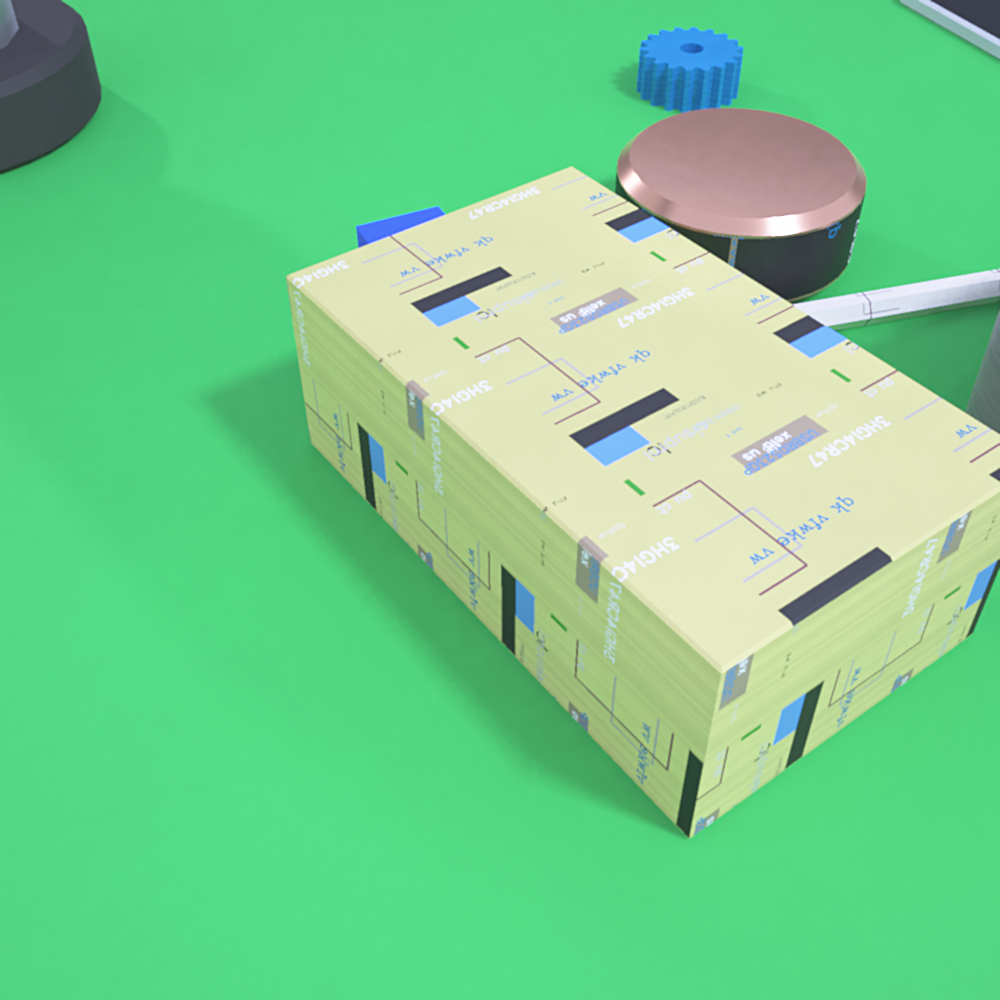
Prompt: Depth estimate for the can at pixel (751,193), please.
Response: approx. 397 millimeters

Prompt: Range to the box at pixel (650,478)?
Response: approx. 261 millimeters

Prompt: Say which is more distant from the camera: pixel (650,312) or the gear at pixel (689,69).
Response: the gear at pixel (689,69)

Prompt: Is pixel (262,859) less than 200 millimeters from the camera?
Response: no

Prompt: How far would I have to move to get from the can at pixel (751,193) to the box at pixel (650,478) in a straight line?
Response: approx. 173 millimeters

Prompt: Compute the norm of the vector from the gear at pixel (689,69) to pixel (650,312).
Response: approx. 239 millimeters

